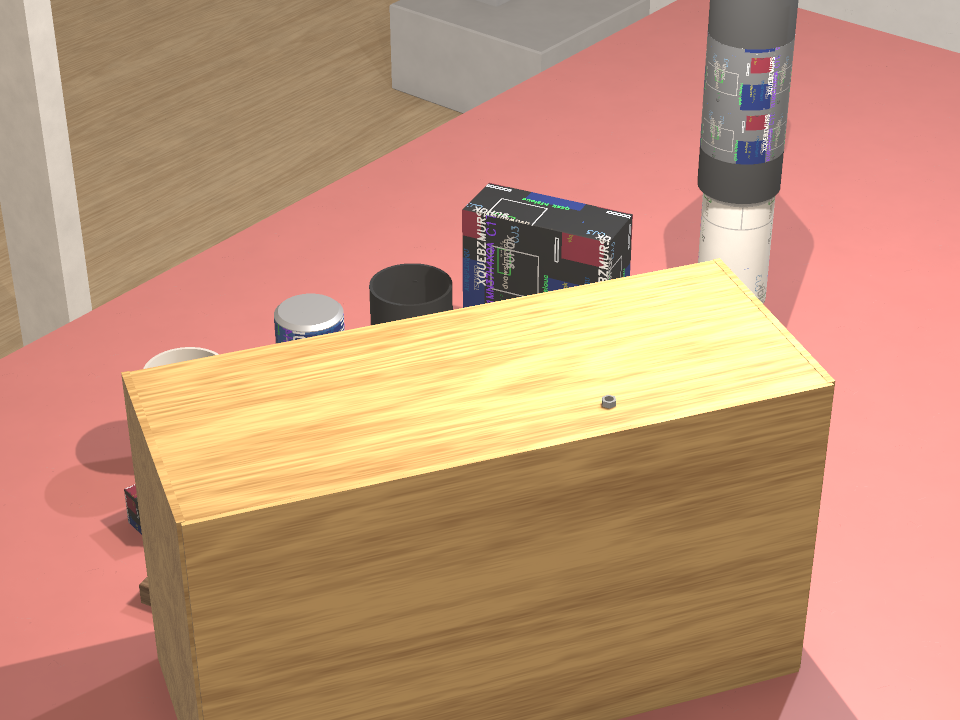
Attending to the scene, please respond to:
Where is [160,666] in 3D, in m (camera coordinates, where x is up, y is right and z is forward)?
(-0.251, -0.262, 1.530)

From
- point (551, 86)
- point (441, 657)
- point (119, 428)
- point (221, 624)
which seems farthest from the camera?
point (551, 86)

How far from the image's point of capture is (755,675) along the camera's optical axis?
4.944 ft

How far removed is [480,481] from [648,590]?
0.633 feet

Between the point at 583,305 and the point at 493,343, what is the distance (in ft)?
0.295

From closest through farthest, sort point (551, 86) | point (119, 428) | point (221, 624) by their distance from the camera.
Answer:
point (221, 624)
point (119, 428)
point (551, 86)

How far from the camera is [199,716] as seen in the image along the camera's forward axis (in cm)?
132.8

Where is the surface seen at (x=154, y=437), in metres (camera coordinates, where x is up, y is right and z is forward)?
(-0.055, -0.229, 1.315)

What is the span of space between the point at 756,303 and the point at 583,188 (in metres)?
0.786

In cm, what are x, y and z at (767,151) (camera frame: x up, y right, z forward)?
(18.5, 25.6, 165.8)

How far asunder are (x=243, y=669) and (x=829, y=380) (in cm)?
47.4

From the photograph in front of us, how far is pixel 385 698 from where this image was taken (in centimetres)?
137.7

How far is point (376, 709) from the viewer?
1380 mm

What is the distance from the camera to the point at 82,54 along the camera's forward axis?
4.378 m

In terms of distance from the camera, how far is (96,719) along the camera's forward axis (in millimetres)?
1479

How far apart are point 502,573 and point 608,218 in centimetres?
49.2

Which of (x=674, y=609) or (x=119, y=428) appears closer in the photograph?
(x=674, y=609)

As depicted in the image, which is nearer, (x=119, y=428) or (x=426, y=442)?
(x=426, y=442)

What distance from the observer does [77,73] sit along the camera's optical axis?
428.8cm

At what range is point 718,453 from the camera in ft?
4.477

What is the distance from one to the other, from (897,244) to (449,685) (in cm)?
95.1

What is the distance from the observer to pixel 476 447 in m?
1.304
